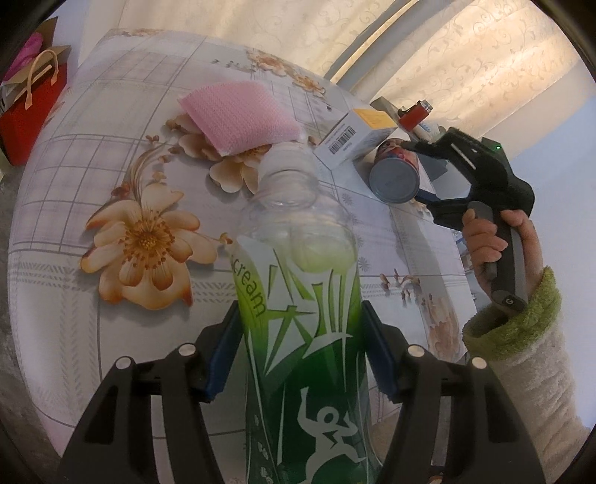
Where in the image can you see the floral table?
(75, 185)

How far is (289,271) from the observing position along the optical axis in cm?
8.8

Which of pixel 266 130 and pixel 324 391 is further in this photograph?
pixel 266 130

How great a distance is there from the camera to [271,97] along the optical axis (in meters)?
0.199

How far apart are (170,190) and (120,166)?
4.7 cm

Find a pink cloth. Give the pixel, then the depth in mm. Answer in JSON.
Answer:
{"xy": [238, 115], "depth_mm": 160}

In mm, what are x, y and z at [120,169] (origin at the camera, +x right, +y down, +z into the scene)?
(-125, -57, 117)

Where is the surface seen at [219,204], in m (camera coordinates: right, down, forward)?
(-0.056, -0.033, 0.153)

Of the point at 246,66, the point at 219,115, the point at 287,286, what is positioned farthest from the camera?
the point at 246,66

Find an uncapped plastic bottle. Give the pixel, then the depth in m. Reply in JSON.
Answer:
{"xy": [298, 298], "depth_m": 0.085}

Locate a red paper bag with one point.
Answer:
[29, 108]

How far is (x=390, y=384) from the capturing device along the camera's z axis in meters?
0.064

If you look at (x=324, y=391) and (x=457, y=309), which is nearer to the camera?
(x=324, y=391)

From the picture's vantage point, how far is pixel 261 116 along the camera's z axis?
0.568 ft

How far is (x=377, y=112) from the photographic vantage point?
0.232m

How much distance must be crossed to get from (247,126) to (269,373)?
0.171 m

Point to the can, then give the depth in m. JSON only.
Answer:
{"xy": [394, 178], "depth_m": 0.249}

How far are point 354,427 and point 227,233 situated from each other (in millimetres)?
133

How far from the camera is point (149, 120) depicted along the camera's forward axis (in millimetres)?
142

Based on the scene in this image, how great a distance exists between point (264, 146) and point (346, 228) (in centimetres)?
14.4

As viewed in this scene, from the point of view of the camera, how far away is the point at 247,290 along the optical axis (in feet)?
0.301

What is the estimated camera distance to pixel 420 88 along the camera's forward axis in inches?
35.02
